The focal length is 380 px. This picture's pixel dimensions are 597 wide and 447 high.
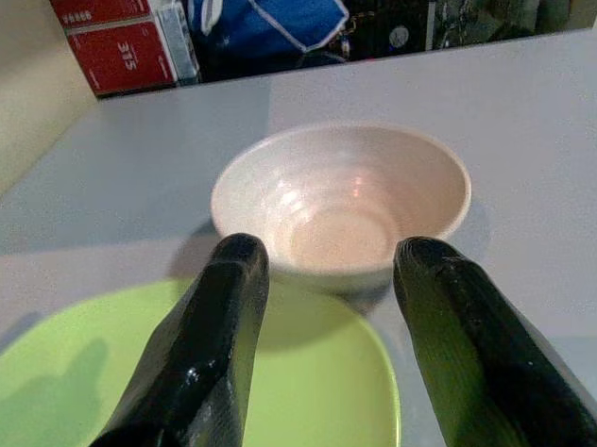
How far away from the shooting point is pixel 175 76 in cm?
67.4

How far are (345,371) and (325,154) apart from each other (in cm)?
16.2

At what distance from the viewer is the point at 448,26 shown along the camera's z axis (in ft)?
2.452

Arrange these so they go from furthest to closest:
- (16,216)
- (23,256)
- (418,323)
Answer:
(16,216) → (23,256) → (418,323)

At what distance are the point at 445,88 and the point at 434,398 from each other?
1.507ft

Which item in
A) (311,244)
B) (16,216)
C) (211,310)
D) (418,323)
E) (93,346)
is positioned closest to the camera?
(211,310)

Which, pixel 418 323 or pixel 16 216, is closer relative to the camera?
pixel 418 323

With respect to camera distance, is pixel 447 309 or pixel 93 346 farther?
pixel 93 346

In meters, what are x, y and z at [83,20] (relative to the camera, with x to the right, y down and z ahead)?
(-0.342, -0.324, 0.611)

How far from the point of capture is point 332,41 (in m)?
0.711

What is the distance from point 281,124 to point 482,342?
1.383 ft

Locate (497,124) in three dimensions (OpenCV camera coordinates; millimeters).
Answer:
(195, -97, 377)

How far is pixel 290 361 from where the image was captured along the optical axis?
0.676ft

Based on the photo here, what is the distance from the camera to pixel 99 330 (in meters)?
0.237

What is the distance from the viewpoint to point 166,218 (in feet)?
1.106

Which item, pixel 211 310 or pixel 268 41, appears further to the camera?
pixel 268 41

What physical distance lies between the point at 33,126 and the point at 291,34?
0.436m

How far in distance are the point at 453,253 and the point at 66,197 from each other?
1.362 feet

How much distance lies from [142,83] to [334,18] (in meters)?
0.363

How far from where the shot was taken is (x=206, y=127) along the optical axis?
0.481 m

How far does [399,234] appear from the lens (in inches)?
10.20

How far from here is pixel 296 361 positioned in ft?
0.673

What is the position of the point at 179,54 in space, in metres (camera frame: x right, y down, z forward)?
(-0.205, -0.291, 0.658)
